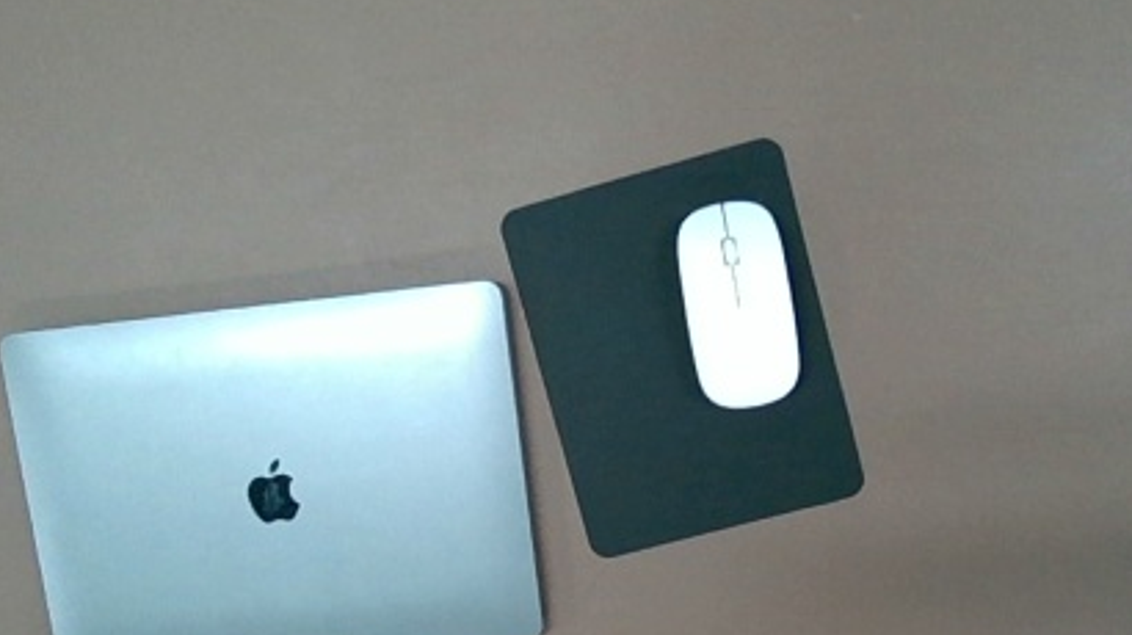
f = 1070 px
**Question:** If a robot used the white mouse's position as its estimate of where the laptop is, which way would that estimate be off in the image, right or left?
**Answer:** right

**Question:** If the laptop is pushed straight away from the white mouse, which way does the laptop slide in the image, left or right?
**Answer:** left

**Question:** Which of the laptop or the white mouse would throw a shadow covering less area if both stood equally far from a single light?
**Answer:** the white mouse

**Question:** If a short strip of tape had to go all the way around its width, which is it more likely to reach around, the white mouse or the laptop?
**Answer:** the white mouse

